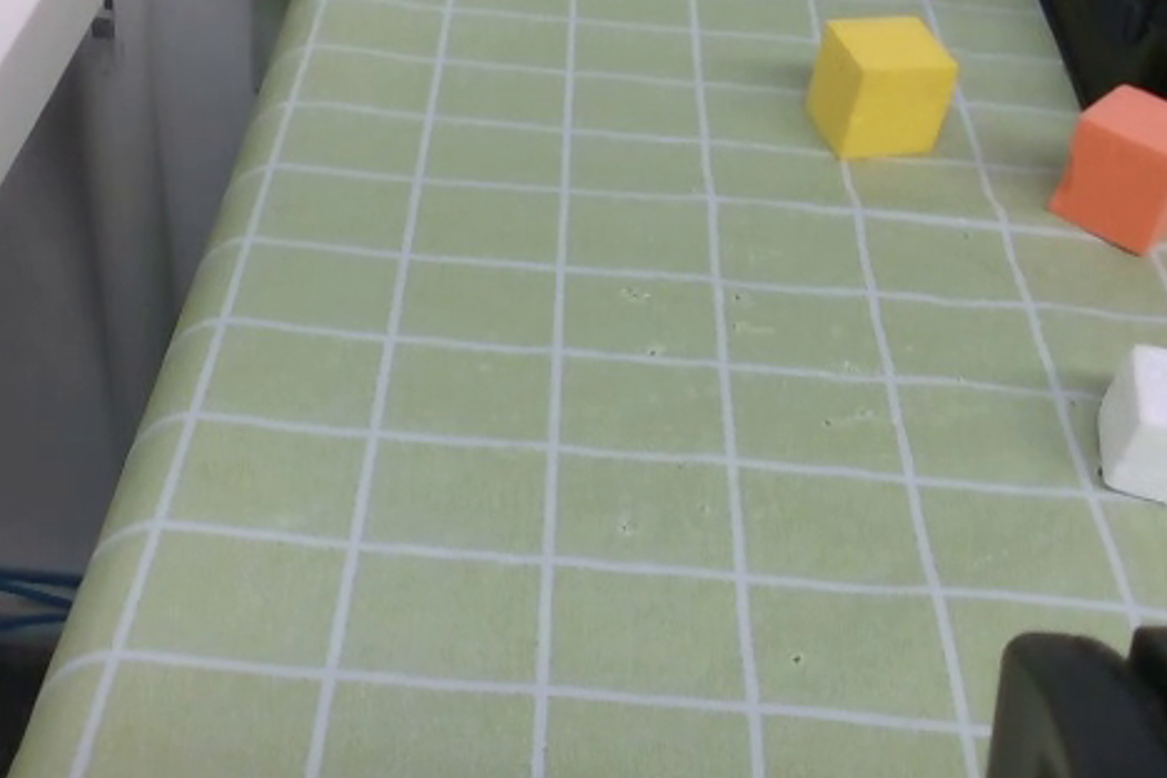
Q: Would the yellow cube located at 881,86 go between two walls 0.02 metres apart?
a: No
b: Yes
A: a
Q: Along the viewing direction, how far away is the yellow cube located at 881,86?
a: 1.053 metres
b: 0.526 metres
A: b
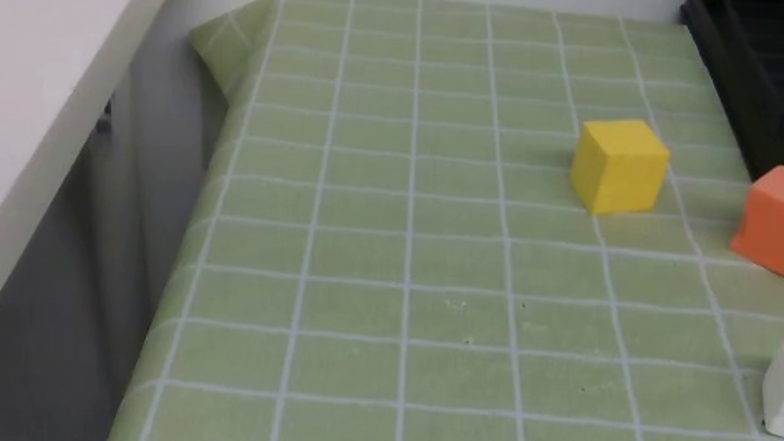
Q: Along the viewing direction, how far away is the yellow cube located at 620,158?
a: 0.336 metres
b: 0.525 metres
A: b
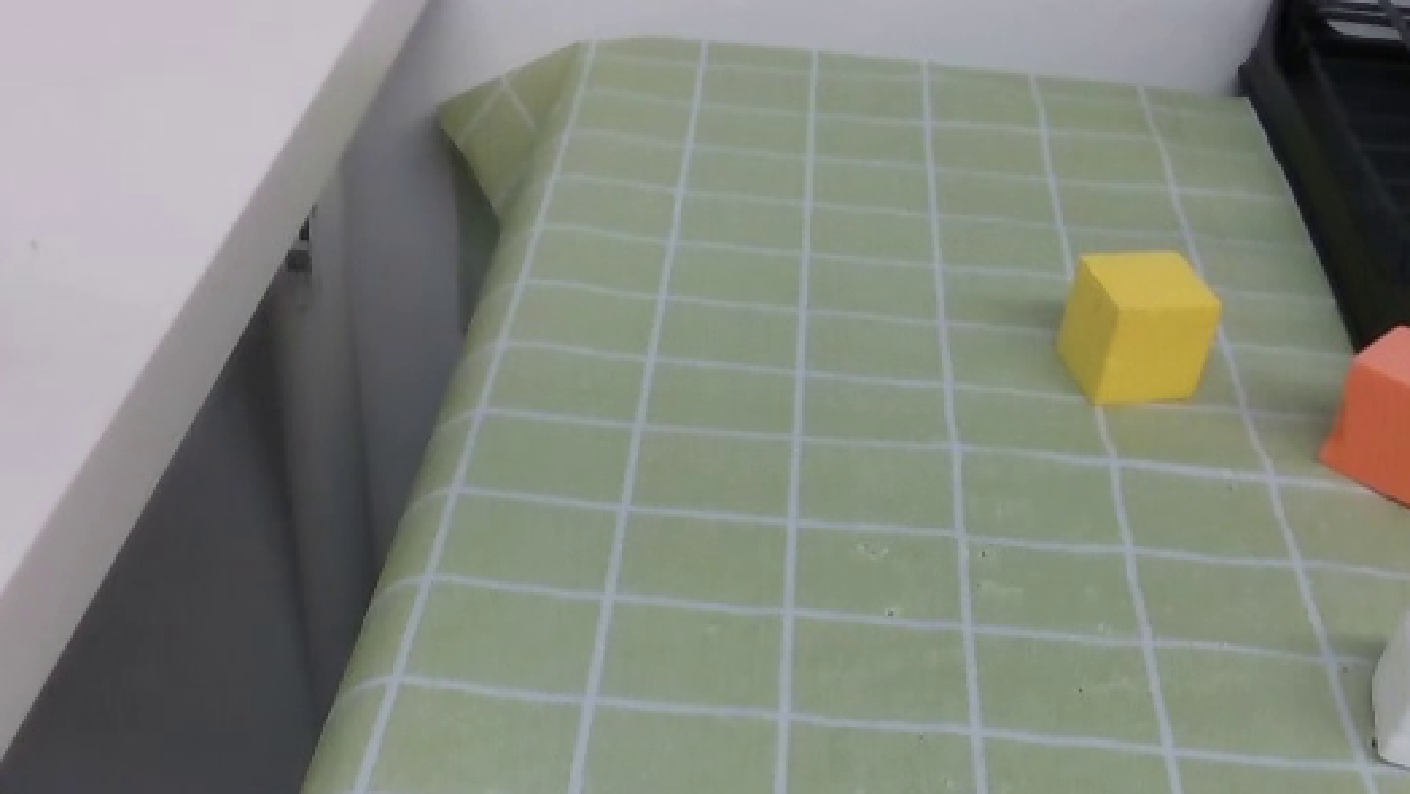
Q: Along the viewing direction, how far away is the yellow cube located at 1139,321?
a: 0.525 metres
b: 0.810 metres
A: a
